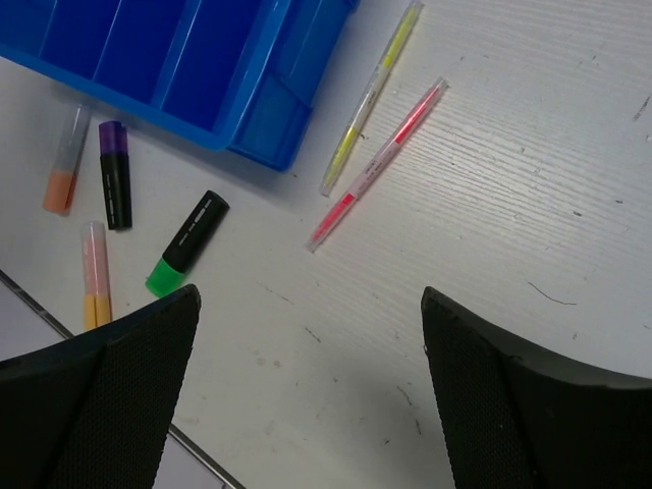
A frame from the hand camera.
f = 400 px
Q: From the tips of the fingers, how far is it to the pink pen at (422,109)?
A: 18.3 cm
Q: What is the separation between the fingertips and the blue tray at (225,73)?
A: 25.7 cm
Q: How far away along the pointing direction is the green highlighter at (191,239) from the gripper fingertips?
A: 13.9 cm
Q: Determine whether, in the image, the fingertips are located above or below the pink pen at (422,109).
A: below
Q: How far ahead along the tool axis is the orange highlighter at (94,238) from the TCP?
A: 17.5 cm
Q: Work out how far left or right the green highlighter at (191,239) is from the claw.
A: left by 11.0 cm
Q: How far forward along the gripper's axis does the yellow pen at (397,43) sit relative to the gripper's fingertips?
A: 21.3 cm
